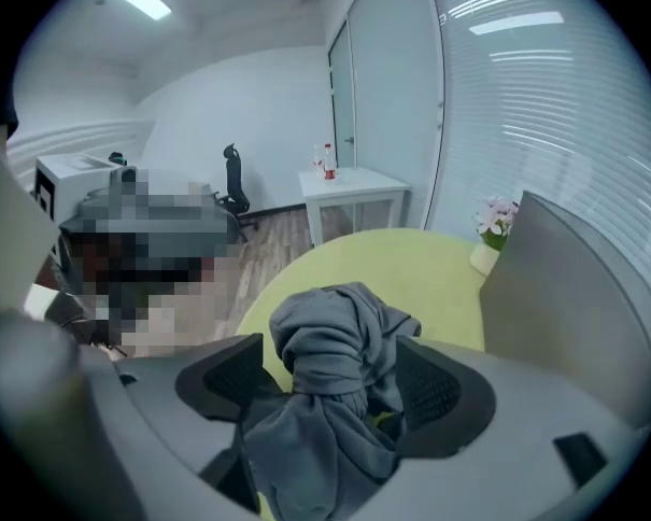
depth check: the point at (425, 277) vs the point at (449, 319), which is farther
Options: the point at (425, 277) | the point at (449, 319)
the point at (425, 277)
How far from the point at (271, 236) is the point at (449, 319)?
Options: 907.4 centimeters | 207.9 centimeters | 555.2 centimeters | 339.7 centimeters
207.9 centimeters
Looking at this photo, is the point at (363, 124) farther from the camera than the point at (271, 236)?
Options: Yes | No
No
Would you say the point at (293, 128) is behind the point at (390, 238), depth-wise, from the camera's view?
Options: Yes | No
Yes
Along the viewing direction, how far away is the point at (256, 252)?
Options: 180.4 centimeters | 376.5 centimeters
180.4 centimeters
